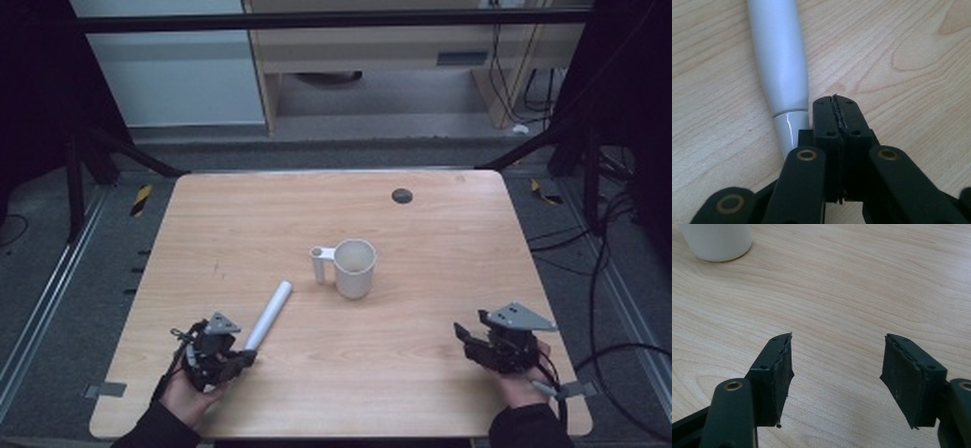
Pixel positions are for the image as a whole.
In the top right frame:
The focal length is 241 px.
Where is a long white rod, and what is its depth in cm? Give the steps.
Location: (776, 48)
Edges: (757, 65), (806, 57)
Apparent size = sqrt((806 - 757)^2 + (65 - 57)^2) = 50 px
Real size: about 2.3 cm
Depth = focal length * real size / apparent size = 241 * 2.3 / 50 = 11.1 cm
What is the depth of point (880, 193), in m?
0.063
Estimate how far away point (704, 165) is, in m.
0.110
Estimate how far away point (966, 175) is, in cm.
12.6
